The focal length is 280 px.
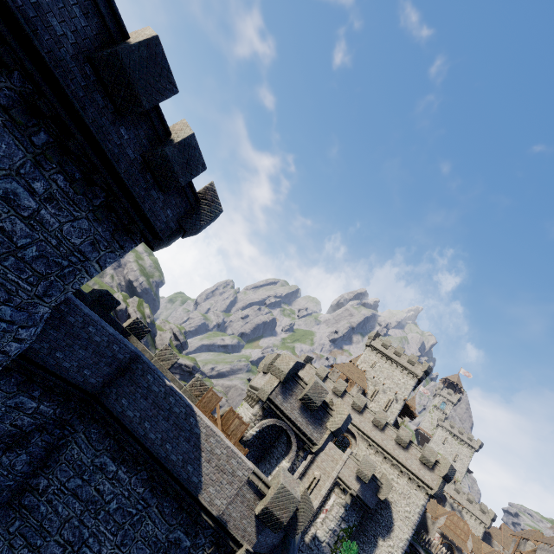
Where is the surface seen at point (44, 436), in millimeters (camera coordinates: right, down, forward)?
(-10429, 7166, 12430)

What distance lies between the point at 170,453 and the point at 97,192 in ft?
40.0

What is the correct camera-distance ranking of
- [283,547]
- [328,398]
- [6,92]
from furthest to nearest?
[328,398] → [283,547] → [6,92]

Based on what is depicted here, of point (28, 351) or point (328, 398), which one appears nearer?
point (28, 351)

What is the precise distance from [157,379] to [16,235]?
363 inches

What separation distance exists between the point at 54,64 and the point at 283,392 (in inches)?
767

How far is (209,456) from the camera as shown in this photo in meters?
13.9

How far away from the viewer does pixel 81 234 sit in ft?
29.2

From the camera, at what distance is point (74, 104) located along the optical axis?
6883 millimetres

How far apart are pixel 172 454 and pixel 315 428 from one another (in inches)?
398

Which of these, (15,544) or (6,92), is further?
(15,544)

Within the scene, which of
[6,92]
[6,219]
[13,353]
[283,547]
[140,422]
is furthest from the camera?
[283,547]

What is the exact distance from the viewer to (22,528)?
11.8 metres

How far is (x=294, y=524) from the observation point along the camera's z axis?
51.0ft

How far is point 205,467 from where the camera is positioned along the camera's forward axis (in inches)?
539

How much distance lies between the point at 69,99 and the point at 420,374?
5597 centimetres

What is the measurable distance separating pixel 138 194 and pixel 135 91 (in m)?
2.98

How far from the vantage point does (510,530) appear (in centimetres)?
7244

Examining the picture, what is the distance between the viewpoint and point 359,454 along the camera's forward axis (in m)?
33.3

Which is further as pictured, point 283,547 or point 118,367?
point 283,547

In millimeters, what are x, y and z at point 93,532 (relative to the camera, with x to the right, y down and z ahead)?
(-8176, 11370, 12312)

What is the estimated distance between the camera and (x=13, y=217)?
7.45 m

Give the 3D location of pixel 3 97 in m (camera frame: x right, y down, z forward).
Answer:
(-6.25, -4.10, 6.32)
